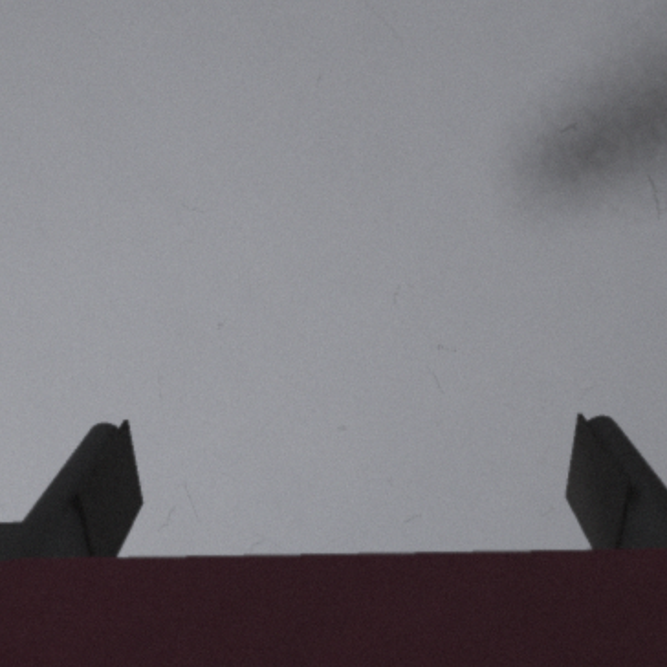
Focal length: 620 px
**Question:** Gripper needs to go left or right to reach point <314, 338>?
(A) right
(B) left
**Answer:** B

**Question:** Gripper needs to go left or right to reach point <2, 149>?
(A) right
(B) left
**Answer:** B

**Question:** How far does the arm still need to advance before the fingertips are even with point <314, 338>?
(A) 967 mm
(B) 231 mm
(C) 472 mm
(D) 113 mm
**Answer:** D

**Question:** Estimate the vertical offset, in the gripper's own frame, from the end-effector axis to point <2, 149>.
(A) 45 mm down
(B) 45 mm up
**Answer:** B

